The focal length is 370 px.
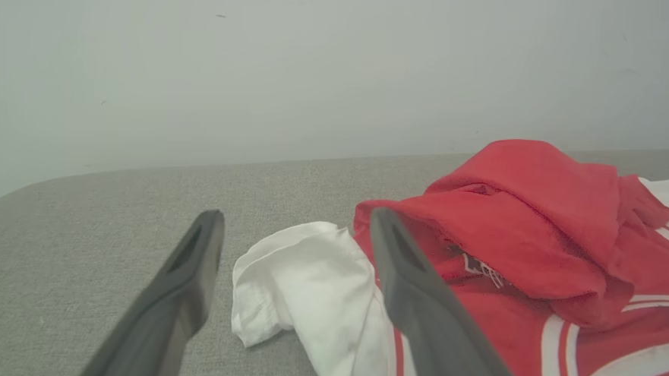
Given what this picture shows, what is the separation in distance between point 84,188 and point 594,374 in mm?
499

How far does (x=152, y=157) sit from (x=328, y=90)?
0.321m

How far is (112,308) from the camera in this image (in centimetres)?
24.8

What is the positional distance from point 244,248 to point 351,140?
0.378 meters

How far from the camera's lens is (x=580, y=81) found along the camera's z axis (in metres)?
0.632

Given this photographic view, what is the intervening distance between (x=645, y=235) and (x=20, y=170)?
0.856 meters

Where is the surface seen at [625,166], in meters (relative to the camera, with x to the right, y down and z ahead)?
(0.340, -0.025, 0.448)

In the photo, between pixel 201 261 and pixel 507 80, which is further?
pixel 507 80

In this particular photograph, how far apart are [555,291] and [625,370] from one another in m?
0.063

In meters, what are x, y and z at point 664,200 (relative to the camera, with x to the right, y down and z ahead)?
(0.280, 0.011, 0.324)

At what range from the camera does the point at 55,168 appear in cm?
61.6

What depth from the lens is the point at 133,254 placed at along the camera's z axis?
0.299 meters

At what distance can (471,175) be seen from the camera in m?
0.283

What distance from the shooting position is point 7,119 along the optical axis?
56.8 centimetres

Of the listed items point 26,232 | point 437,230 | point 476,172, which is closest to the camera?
point 437,230

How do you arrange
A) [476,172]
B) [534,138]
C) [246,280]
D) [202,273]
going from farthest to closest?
[534,138] > [476,172] > [246,280] > [202,273]

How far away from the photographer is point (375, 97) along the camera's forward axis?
61.2 cm

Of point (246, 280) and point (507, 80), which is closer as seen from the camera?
point (246, 280)

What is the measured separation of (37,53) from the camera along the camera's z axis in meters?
0.529

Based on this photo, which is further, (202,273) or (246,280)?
(246,280)

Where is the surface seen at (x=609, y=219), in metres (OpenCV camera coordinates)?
(0.167, 0.020, 0.233)

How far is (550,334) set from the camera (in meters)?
0.207

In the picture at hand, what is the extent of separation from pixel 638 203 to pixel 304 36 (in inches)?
17.80
